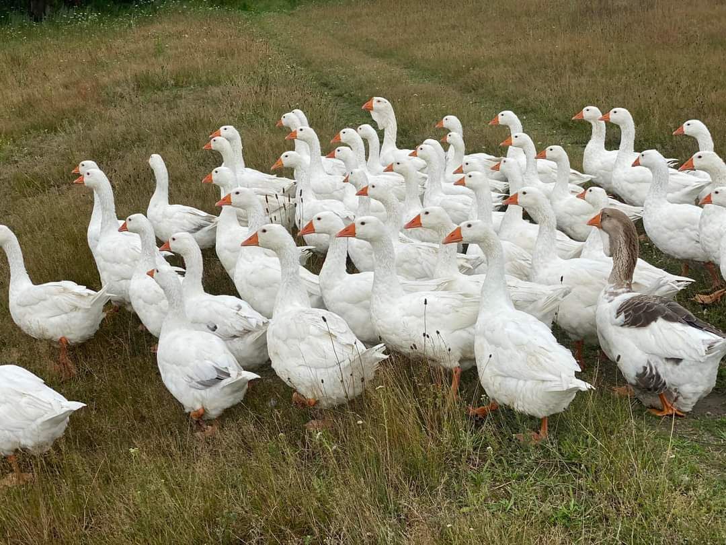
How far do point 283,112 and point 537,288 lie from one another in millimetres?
9697

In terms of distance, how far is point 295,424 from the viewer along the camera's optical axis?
5.28 meters

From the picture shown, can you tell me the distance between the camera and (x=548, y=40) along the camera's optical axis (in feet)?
59.3

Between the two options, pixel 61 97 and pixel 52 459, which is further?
pixel 61 97

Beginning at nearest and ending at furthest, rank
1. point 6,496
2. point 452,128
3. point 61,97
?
point 6,496 → point 452,128 → point 61,97

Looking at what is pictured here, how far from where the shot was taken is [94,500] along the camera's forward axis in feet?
14.4

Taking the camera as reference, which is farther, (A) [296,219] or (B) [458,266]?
(A) [296,219]

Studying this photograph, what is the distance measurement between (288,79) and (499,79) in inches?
201

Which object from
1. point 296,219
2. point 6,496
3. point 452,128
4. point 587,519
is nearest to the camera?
point 587,519

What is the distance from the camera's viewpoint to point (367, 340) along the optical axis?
636 centimetres

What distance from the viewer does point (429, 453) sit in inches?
166

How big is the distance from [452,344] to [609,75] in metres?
11.4

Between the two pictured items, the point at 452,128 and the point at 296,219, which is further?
the point at 452,128

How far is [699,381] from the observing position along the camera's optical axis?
481 cm

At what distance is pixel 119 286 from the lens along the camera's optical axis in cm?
744

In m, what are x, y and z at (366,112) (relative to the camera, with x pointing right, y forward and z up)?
(0.07, 14.95, 3.58)

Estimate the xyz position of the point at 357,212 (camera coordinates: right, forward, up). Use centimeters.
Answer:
(-7, 807, 73)

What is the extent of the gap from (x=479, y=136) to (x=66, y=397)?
8524 millimetres

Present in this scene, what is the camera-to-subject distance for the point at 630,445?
4254 mm

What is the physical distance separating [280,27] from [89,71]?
1097 cm

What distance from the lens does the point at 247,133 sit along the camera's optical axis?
12.8m

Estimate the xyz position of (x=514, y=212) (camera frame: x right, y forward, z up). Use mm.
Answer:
(1691, 7461, 664)

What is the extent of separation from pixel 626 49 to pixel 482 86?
12.3 feet
